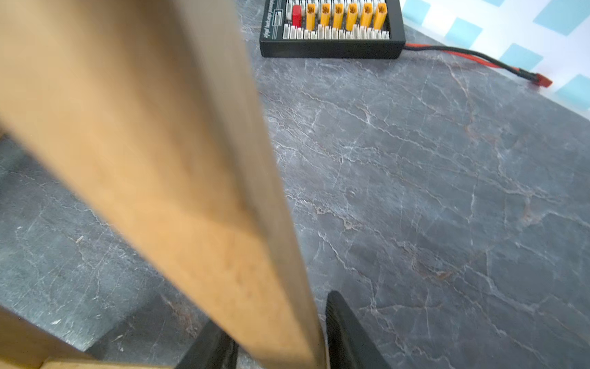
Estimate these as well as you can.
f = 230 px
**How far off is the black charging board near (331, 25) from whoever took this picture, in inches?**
The camera is 9.9 inches from the black charging board near (331, 25).

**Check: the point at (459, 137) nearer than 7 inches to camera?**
no

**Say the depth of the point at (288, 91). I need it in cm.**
Looks like 24.7 centimetres.

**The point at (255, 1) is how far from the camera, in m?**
I'd estimate 0.307 metres.

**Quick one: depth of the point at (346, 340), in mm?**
Looks like 73 millimetres.

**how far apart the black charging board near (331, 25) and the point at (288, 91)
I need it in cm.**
approx 8.3 centimetres

